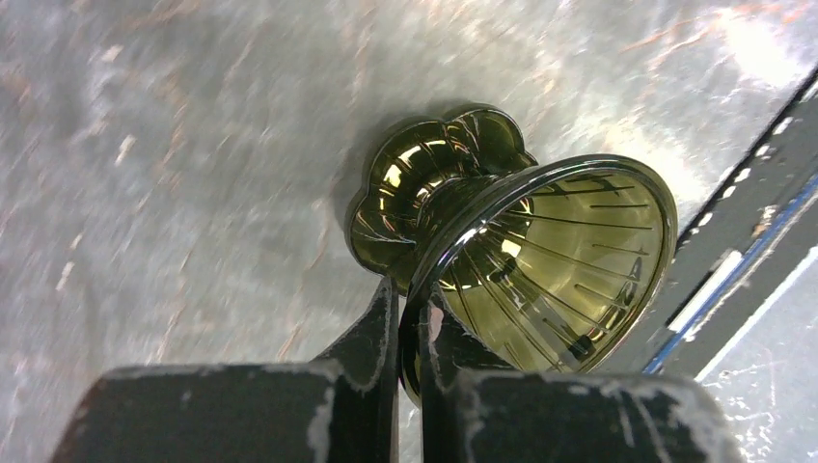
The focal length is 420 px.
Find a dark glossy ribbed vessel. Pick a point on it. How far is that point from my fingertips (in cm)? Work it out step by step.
Where the fingertips would meet: pixel (410, 285), depth ≈ 14.9 cm
Dark glossy ribbed vessel: pixel (540, 261), depth ≈ 18.1 cm
Forward = object depth − fingertip depth = 18.1 − 14.9 = 3.2 cm
Right of the fingertips ≈ 5.6 cm
Down from the fingertips ≈ -0.6 cm
Distance = √(forward² + right² + down²) = √(3.2² + 5.6² + (-0.6)²) = 6.5 cm
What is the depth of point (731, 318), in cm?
31.3
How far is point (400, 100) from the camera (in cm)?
17.7
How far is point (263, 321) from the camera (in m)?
0.207
